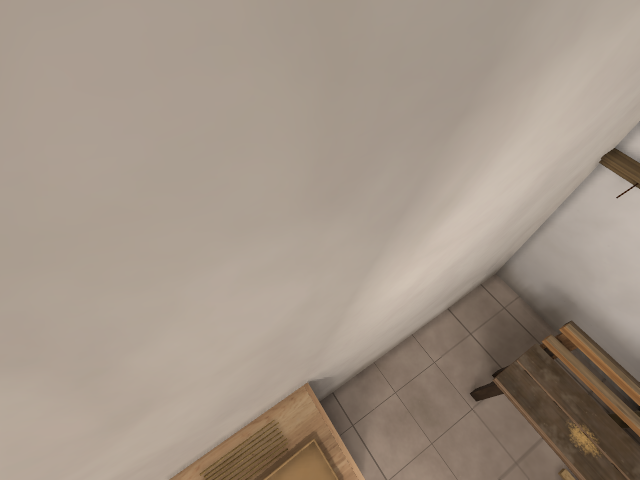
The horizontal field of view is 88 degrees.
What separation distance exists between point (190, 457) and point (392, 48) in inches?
48.05

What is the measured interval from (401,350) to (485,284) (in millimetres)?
742

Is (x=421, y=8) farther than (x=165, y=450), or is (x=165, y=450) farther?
(x=165, y=450)

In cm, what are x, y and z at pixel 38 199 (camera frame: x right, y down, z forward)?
(-18.0, -2.6, 21.4)

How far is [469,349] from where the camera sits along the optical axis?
202.0cm

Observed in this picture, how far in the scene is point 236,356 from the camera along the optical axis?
0.622 metres

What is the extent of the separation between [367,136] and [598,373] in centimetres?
237.1

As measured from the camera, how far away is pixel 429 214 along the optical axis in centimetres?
65.3

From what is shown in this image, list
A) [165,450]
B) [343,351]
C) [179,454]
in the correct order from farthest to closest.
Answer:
[343,351]
[179,454]
[165,450]

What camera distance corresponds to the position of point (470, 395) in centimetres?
189.1

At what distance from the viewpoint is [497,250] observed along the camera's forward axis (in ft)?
5.018

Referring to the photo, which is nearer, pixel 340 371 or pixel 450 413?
pixel 340 371

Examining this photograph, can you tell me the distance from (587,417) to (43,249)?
1.882 metres

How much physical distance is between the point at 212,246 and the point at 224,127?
0.138 metres

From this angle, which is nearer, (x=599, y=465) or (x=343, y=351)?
(x=343, y=351)

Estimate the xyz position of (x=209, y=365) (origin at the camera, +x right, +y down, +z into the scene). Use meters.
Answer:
(-0.192, 0.218, 0.579)

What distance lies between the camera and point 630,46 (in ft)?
1.987

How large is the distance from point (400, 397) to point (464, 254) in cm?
113.1

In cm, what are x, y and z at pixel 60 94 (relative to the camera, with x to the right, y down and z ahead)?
(-14.0, -7.9, 18.0)

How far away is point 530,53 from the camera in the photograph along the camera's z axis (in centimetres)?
42.6

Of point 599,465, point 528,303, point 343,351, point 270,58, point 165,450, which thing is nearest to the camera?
point 270,58

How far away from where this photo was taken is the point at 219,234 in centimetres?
33.9

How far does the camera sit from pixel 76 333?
1.070 ft
